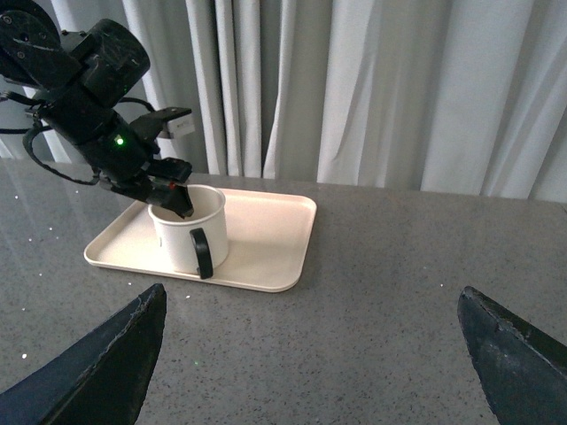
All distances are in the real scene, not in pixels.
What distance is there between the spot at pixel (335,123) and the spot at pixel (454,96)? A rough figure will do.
Measured point to point, the spot at pixel (335,123) and the spot at pixel (454,96) are 184 mm apart.
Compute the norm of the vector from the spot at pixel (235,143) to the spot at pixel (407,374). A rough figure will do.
The vector from the spot at pixel (235,143) to the spot at pixel (407,374) has a length of 482 mm.
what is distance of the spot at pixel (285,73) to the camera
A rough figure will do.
The spot at pixel (285,73) lies at roughly 556 mm from the camera.
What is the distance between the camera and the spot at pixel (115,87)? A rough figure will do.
The estimated depth of the spot at pixel (115,87) from the camera is 322 mm.
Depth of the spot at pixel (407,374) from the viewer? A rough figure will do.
The spot at pixel (407,374) is at a depth of 336 mm.
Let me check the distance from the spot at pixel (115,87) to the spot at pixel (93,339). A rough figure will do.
The segment joining the spot at pixel (115,87) and the spot at pixel (93,339) has a length of 309 mm.
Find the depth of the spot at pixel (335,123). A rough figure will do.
The z-distance from the camera to the spot at pixel (335,123) is 586 mm.
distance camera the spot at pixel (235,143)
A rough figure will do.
The spot at pixel (235,143) lies at roughly 660 mm from the camera.
